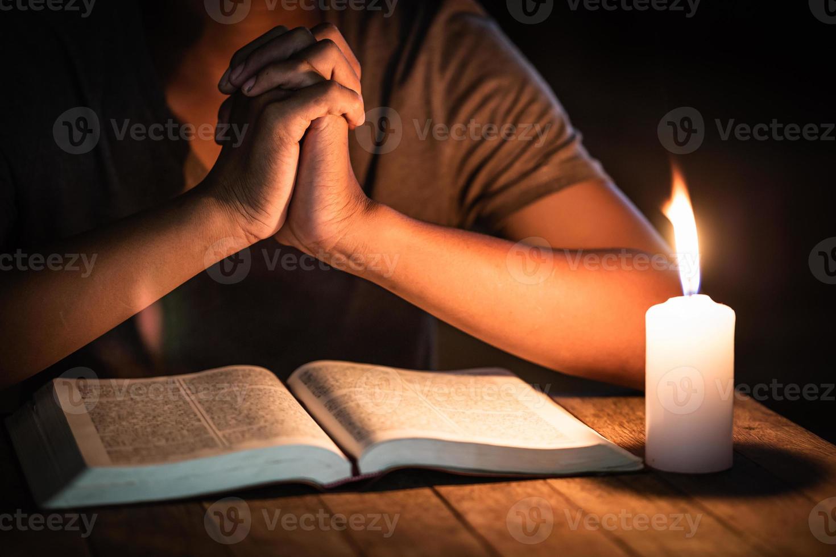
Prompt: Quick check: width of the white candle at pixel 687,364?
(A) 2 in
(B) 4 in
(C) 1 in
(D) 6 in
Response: (A)

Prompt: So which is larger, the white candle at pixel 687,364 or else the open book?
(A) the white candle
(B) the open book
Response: (B)

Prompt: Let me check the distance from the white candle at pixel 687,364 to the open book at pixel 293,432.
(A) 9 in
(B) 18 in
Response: (A)

